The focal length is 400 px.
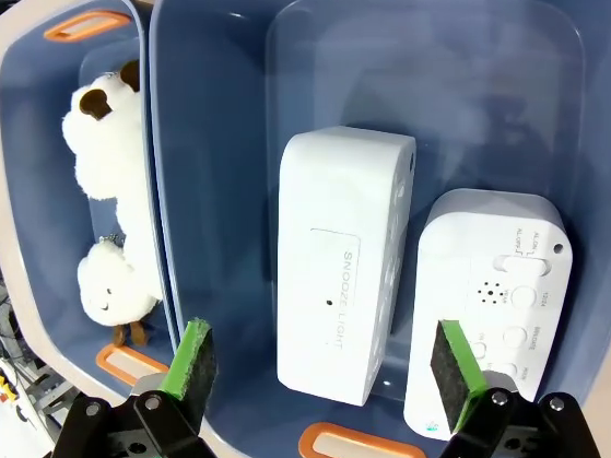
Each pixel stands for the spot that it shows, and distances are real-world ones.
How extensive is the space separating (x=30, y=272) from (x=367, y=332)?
301mm

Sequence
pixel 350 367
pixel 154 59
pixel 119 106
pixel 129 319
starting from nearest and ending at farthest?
1. pixel 154 59
2. pixel 350 367
3. pixel 119 106
4. pixel 129 319

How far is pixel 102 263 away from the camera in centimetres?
30.6

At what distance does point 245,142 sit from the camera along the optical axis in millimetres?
228

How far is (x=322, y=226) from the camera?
16.3 cm

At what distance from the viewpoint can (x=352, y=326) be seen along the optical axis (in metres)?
0.176

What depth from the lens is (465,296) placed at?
16.8 cm

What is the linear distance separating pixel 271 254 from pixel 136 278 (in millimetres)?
115

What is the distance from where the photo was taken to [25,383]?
138.2cm

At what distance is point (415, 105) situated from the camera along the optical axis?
0.655ft

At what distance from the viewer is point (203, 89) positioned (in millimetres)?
189

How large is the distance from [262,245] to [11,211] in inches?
8.89

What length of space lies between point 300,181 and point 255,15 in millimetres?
114

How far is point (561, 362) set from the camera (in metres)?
0.157

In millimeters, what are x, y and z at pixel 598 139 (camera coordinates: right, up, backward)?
(132, 40, -142)

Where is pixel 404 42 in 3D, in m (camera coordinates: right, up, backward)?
(0.053, 0.099, -0.190)

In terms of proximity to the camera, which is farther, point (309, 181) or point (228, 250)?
point (228, 250)

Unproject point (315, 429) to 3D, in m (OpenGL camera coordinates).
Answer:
(0.006, -0.133, -0.240)

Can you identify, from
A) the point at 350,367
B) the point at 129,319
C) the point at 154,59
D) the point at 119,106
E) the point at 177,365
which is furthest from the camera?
the point at 129,319

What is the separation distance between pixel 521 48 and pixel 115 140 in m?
0.227

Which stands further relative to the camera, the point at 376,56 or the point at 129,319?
the point at 129,319

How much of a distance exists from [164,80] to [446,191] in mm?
155

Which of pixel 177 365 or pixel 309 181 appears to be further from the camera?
pixel 309 181
